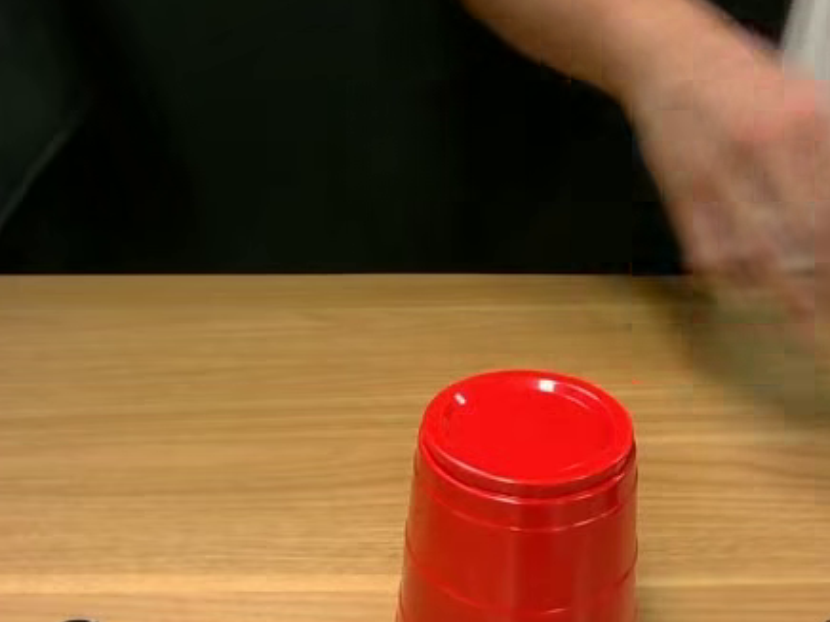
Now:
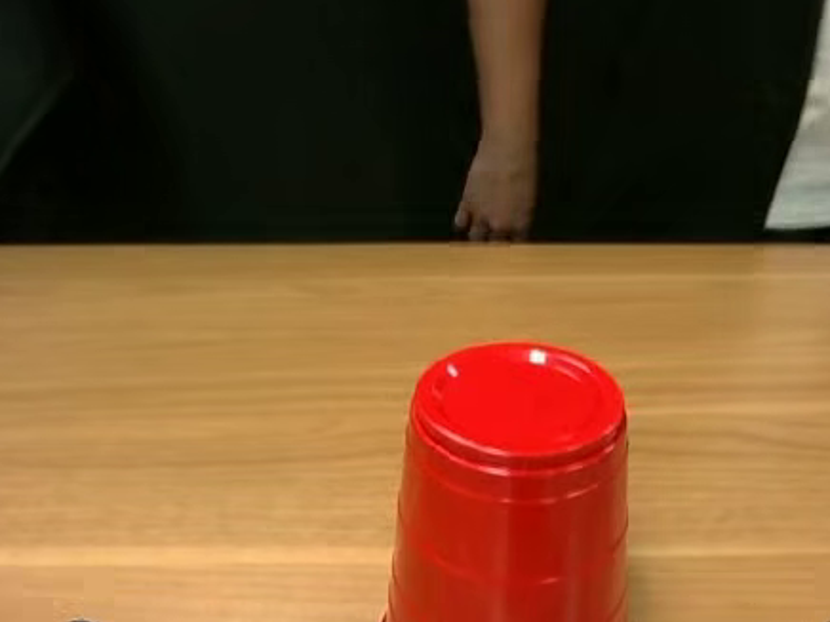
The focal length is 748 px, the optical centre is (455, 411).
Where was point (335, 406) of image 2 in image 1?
[343, 434]
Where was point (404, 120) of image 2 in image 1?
[413, 153]
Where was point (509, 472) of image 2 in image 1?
[517, 501]
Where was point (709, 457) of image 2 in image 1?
[716, 487]
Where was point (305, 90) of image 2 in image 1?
[315, 123]
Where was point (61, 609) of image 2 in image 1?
out of view
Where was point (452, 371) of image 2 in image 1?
[460, 399]
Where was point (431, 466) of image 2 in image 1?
[439, 495]
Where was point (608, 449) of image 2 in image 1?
[617, 478]
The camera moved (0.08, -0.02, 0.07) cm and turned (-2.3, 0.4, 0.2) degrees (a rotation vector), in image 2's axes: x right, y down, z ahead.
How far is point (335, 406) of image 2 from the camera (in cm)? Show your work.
Match in image 1: (343, 434)
Lens distortion: small
Corrected for the turn = (343, 434) rotated by (2.3, -0.4, -0.2) degrees = (338, 404)
Disparity in x = 338 - 335 = 3 px, too small to triangulate
Estimated depth ≈ 41.3 cm
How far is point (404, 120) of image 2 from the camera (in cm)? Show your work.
Match in image 1: (413, 153)
Lens distortion: small
Corrected for the turn = (413, 153) rotated by (2.3, -0.4, -0.2) degrees = (406, 119)
Disparity in x = 406 - 404 = 2 px, too small to triangulate
Estimated depth ≈ 59.2 cm
